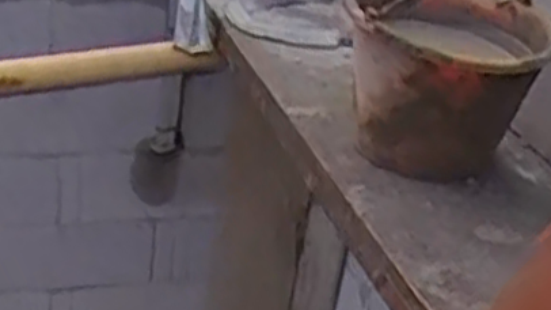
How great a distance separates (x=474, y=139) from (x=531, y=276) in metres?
0.880

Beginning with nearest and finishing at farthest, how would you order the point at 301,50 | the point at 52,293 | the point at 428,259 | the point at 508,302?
the point at 508,302 → the point at 428,259 → the point at 301,50 → the point at 52,293

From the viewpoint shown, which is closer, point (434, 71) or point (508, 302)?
point (508, 302)

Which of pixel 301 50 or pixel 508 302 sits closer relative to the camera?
pixel 508 302

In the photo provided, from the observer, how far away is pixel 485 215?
1.156 metres

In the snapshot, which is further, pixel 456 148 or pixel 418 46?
pixel 456 148

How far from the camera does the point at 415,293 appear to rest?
101.2cm

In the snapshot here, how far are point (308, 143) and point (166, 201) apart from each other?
117.1 centimetres

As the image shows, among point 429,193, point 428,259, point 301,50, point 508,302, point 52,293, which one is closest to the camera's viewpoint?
point 508,302

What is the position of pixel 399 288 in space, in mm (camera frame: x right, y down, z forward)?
(138, 148, 1029)

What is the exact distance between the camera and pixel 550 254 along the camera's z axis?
35.0 centimetres

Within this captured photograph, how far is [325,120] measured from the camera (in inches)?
52.16

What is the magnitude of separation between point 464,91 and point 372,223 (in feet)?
0.685

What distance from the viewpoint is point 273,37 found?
1586 millimetres

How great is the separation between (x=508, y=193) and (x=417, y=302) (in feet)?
0.929

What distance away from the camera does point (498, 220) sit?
114.2cm

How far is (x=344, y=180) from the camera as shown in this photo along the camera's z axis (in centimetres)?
120.4

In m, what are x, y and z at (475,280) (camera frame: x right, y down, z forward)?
(0.224, 0.141, 1.043)

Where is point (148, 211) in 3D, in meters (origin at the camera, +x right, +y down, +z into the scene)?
(-0.331, 0.147, 2.408)

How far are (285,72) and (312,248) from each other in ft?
3.459

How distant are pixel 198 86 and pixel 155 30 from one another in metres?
0.238

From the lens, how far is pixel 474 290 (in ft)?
3.352

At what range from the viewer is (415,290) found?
101.3 centimetres
